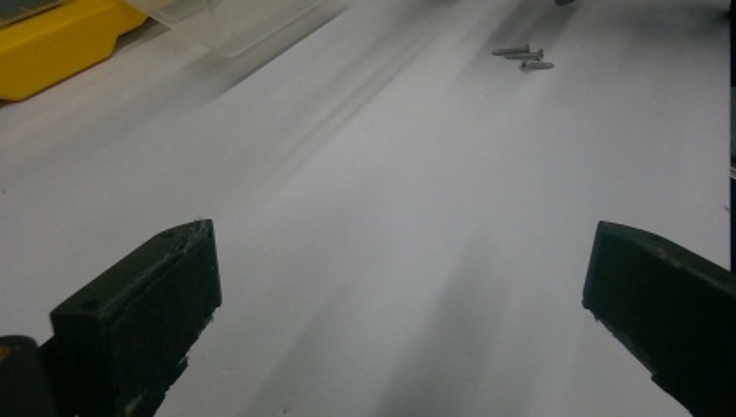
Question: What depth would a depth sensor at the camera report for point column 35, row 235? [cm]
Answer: 14.3

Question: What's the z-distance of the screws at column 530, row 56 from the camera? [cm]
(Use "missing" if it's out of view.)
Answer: 24.7

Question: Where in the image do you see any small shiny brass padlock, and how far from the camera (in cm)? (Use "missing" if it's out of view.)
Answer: missing

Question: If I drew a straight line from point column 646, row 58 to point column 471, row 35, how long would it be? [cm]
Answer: 12.5

